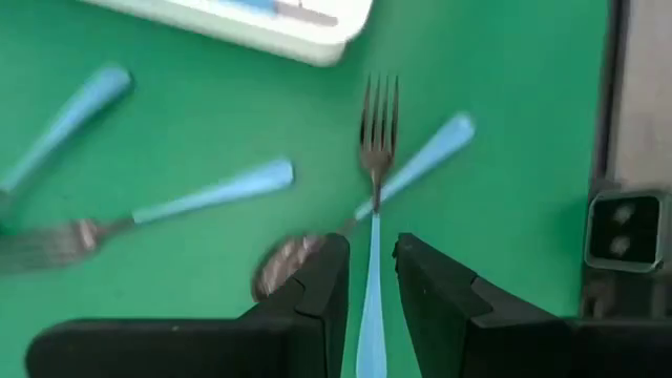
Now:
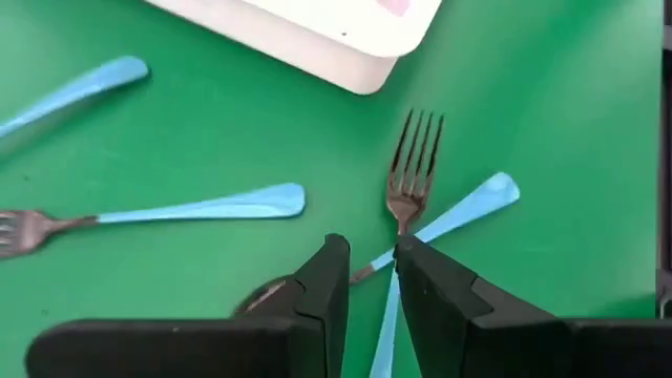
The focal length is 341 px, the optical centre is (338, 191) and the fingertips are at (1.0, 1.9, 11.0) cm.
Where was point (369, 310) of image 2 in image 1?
[356, 261]
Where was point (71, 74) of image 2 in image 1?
[67, 93]
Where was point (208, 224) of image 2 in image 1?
[219, 206]
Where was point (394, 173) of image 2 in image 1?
[363, 137]
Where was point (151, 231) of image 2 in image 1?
[178, 220]
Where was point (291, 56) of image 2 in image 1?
[257, 43]
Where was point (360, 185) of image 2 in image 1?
[337, 146]
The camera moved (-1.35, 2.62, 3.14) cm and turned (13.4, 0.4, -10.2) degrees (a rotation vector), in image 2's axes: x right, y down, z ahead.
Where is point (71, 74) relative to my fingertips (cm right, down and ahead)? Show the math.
In image 1: (67, 93)
Lens distortion: small
Without the rotation = (67, 93) rotated by (-13.4, -0.4, 10.2) degrees = (91, 131)
Parallax in y = 131 − 74 = 57 px
Pixels from centre = 131 − 191 = -60 px
Depth = (focal length × move down − pixels from centre × move ahead) / parallax = (341 × 2.62 − (-60) × 3.14) / 57 = (893.42 − (-188.4)) / 57 = 1081.82 / 57 = 19.0 cm
Right of the camera ≈ -15.1 cm
Down from the camera ≈ -6.6 cm
From the fingertips = (right, down, depth) − fingertips = (-15.1, -6.6, 19.0) − (1.0, 1.9, 11.0) = (-16.1, -8.5, 8.0) cm
Between the fingers? no
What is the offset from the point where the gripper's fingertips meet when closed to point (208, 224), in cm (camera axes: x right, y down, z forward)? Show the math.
In image 1: (219, 206)
Lens distortion: small
Without the rotation = (219, 206) rotated by (-13.4, -0.4, 10.2) degrees = (205, 265)
Parallax in y = 265 − 224 = 41 px
Pixels from centre = 265 − 191 = 74 px
Depth = (focal length × move down − pixels from centre × move ahead) / parallax = (341 × 2.62 − 74 × 3.14) / 41 = (893.42 − 232.36) / 41 = 661.06 / 41 = 16.1 cm
Right of the camera = (x − centre x) × depth / focal length = (208 − 338) × 16.1 / 341 = -6.1 cm
Down from the camera = (y − centre y) × depth / focal length = (224 − 191) × 16.1 / 341 = 1.6 cm
From the fingertips = (right, down, depth) − fingertips = (-6.1, 1.6, 16.1) − (1.0, 1.9, 11.0) = (-7.1, -0.3, 5.1) cm
Between the fingers? no
